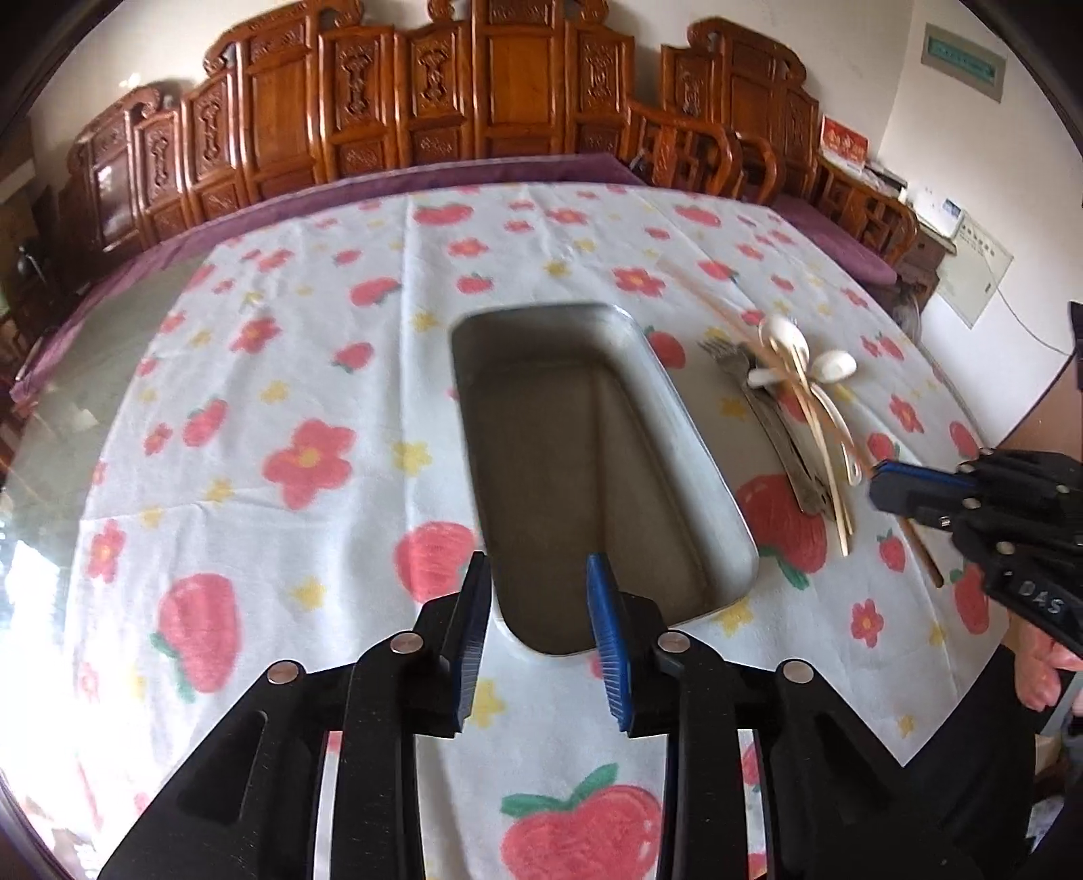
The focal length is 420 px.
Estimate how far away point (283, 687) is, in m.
0.060
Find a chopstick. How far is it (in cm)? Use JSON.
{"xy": [663, 264], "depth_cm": 41.9}
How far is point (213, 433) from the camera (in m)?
0.253
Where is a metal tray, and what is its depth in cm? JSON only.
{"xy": [588, 453], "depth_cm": 26.2}
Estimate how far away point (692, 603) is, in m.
0.212
